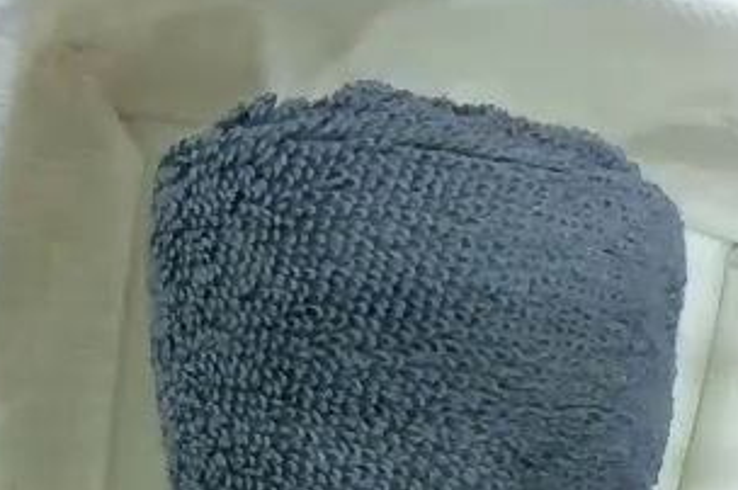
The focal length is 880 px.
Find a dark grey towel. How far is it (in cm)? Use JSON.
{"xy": [418, 297], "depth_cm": 9.7}
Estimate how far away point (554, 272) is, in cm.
10.1
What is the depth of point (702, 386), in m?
0.268
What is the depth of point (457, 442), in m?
0.100
